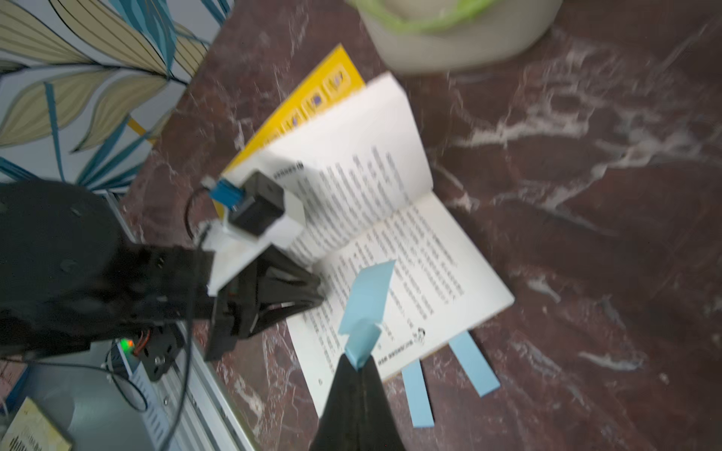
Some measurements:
Quick one: point column 584, row 305 or point column 368, row 94, which is farther out from the camera?
point column 584, row 305
Need to know how much deeper point column 269, row 100 is than point column 480, row 276.
17.6 cm
How much more distant from the viewpoint is point column 436, row 229 than point column 271, row 193?
6.8 cm
So is point column 145, row 436 further from the camera than 17 cm, would you say? (yes/no)
yes
